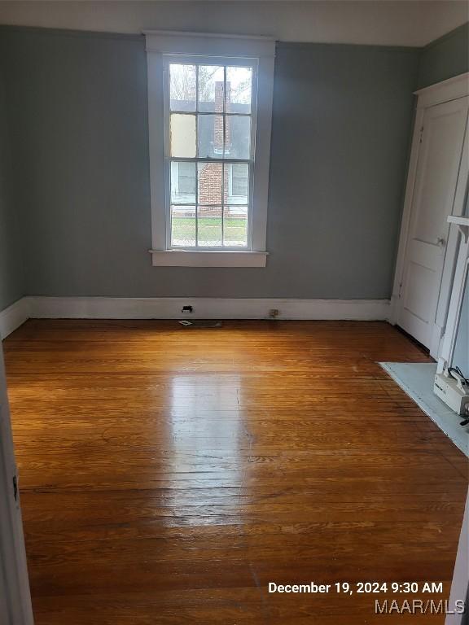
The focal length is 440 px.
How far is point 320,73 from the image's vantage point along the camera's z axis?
13.1 feet

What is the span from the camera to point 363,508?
2.02 m

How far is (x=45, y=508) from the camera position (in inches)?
77.2

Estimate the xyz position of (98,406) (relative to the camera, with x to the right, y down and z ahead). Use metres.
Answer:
(-0.87, 0.60, 2.83)

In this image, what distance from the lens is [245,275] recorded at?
176 inches

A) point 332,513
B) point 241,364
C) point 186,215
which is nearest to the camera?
point 332,513

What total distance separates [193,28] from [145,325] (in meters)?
2.67

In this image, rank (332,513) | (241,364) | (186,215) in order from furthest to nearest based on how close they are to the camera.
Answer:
(186,215)
(241,364)
(332,513)

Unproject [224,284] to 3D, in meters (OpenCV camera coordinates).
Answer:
(-0.10, -0.28, 4.48)

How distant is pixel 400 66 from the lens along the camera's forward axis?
402 cm

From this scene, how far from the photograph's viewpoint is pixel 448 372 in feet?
9.83

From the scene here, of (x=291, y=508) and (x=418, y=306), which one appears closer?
(x=291, y=508)

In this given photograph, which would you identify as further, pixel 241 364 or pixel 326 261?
pixel 326 261

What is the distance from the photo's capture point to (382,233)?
444 cm

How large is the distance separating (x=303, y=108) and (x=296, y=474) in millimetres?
3245

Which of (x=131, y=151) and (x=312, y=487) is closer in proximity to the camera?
(x=312, y=487)

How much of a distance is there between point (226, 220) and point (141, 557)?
10.5 ft

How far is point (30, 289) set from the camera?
4.35m

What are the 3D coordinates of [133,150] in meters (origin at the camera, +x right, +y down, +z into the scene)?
(-0.92, -1.48, 4.07)

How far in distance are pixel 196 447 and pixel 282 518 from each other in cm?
66

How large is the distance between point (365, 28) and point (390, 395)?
3.17 meters

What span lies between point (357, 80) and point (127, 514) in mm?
3981

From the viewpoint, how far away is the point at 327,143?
13.6 ft
